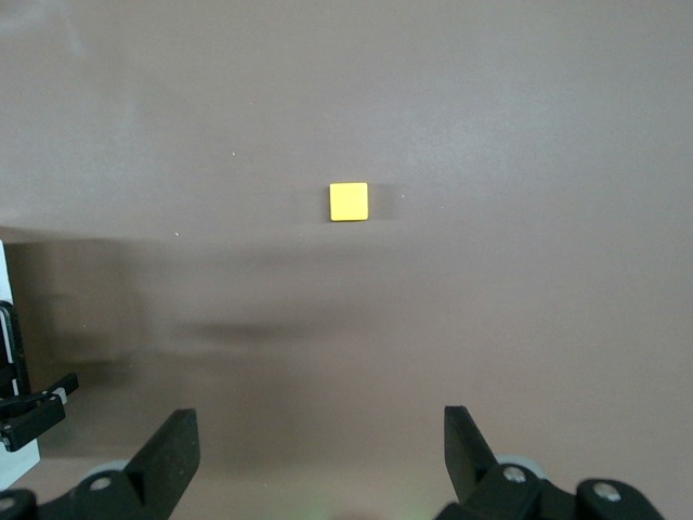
Estimate the distance from the camera to the point at (70, 150).
[1] 104 centimetres
[2] 272 centimetres
[3] 168 centimetres
[4] 64 centimetres
[4]
Estimate the distance from the camera to the point at (70, 209).
[1] 44 centimetres
[2] 66 centimetres
[2]
Estimate the distance from the camera to the point at (539, 184).
[1] 33 centimetres
[2] 59 centimetres
[2]
Estimate the distance from the camera to the yellow block @ (349, 199).
[1] 59 centimetres
[2] 121 centimetres
[3] 28 centimetres
[4] 14 centimetres
[1]
Estimate the distance from the camera to the point at (128, 167).
[1] 259 centimetres
[2] 64 centimetres
[3] 128 centimetres
[2]
Estimate the distance from the camera to the point at (449, 339).
[1] 64 centimetres
[2] 123 centimetres
[1]
